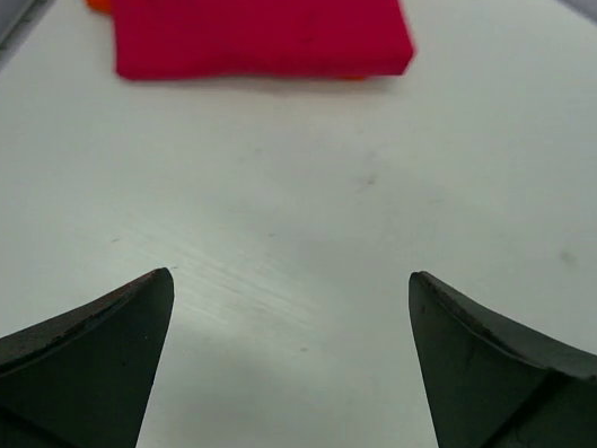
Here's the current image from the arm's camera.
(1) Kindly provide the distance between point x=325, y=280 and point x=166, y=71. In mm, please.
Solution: Point x=166, y=71 lies at a distance from point x=325, y=280 of about 198mm.
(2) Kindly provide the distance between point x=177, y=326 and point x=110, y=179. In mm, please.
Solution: Point x=110, y=179 lies at a distance from point x=177, y=326 of about 117mm.
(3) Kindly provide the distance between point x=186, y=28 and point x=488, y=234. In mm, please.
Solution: Point x=488, y=234 lies at a distance from point x=186, y=28 of about 290mm.
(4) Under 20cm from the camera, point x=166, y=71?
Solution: Nope
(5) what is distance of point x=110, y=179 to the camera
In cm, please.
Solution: In this image, the depth of point x=110, y=179 is roughly 32.4cm.
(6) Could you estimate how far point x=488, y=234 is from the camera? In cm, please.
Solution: From the lens, point x=488, y=234 is about 36.9cm away.
